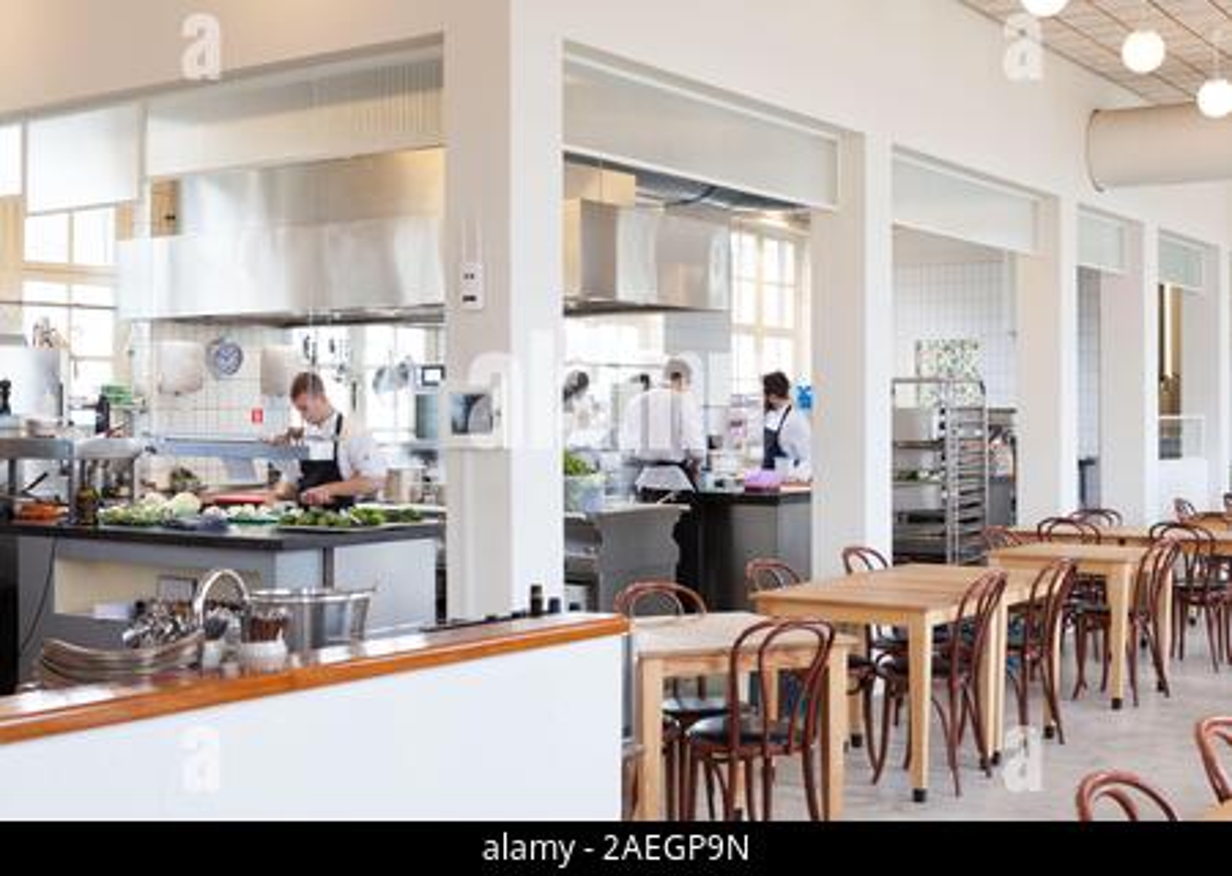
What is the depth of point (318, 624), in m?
3.656
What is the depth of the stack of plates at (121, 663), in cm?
307.8
